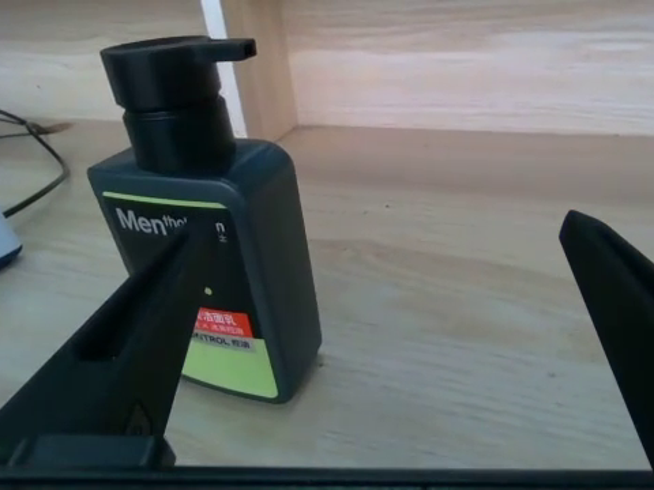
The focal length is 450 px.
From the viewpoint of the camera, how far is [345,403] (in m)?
0.174

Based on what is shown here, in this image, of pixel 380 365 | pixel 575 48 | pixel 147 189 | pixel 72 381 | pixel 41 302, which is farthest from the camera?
pixel 575 48

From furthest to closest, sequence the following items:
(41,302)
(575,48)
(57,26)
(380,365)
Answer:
(57,26)
(575,48)
(41,302)
(380,365)

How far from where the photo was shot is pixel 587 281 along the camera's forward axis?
107 millimetres

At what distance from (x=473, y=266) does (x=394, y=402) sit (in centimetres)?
9.9

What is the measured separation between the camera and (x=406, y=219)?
0.945 feet

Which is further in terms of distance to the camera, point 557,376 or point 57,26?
point 57,26

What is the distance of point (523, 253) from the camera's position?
24.3 centimetres

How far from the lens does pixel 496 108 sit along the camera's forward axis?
363 millimetres

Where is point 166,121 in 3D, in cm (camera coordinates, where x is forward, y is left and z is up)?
(13.1, 4.5, 3.5)

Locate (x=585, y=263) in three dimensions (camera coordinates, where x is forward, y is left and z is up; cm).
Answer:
(10.8, -6.6, -0.5)

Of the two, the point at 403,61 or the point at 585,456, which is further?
the point at 403,61

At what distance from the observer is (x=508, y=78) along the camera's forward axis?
0.347 m

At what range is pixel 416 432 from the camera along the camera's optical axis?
0.525ft

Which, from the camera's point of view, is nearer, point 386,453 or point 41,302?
point 386,453

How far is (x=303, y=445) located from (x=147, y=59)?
13.4cm

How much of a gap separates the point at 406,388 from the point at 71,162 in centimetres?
41.7

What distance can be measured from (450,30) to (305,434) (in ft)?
1.048

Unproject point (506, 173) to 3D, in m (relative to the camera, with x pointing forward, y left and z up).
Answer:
(0.327, -0.136, 0.054)

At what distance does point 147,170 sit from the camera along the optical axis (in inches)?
5.58

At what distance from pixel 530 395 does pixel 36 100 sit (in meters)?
0.654

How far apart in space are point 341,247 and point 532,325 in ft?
0.383

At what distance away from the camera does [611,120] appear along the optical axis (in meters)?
0.337
